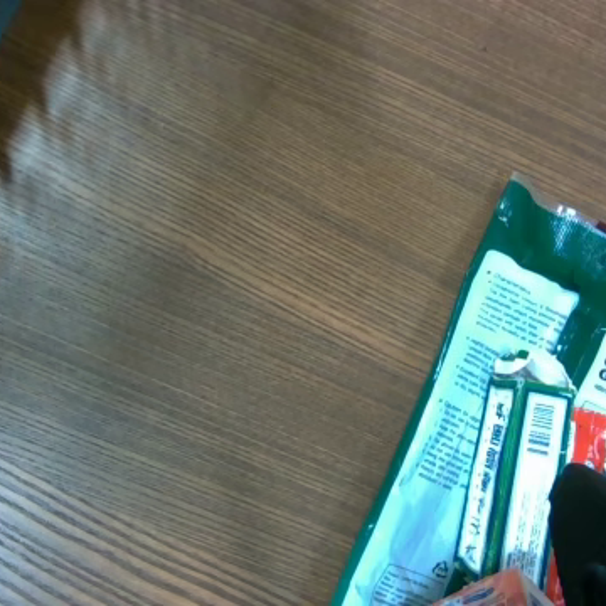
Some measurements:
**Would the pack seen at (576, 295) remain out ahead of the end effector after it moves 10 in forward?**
no

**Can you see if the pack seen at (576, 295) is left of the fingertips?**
no

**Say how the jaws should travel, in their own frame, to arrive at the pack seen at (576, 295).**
right: 6.0 in, then down: 1.7 in, then forward: 7.0 in

